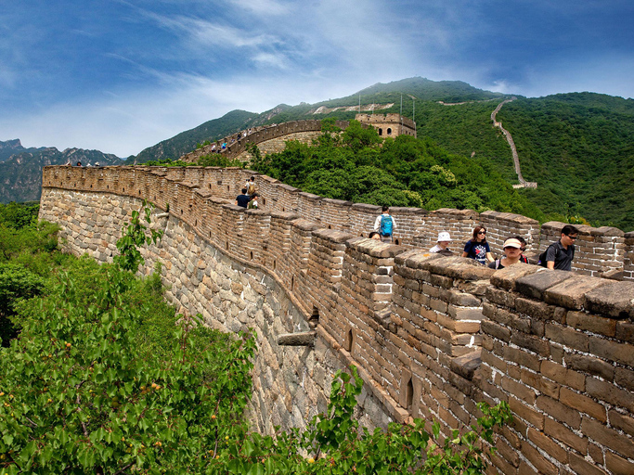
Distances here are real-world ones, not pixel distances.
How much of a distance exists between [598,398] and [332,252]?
11.6 ft

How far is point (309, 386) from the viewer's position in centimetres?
571

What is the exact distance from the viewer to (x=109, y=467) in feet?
11.4

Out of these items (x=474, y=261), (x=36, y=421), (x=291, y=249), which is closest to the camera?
(x=474, y=261)

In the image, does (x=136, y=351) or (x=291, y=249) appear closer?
(x=136, y=351)

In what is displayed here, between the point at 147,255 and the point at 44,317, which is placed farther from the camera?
the point at 147,255

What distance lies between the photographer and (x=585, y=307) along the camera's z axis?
1.93 meters

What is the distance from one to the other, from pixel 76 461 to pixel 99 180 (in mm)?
17080

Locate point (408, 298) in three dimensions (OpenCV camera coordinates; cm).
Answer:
(71, 47, 356)

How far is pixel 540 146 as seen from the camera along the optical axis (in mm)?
71011

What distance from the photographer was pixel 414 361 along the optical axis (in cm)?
347

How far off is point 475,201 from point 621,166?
44.1 m

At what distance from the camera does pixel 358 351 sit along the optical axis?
14.8ft

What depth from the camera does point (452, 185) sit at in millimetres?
24198

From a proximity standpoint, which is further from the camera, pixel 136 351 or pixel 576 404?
pixel 136 351

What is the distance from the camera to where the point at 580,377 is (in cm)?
195

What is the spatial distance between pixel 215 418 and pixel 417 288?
2152 millimetres

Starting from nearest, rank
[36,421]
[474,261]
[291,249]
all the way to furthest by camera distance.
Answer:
[474,261] → [36,421] → [291,249]

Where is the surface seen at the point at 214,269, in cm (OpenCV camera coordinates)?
(-244, 76, 1103)

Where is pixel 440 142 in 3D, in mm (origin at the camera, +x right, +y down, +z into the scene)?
(19947, -15371, 74398)

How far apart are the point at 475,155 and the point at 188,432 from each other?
70.1 meters

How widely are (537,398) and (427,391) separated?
1149 millimetres

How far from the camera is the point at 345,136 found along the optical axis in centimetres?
3141
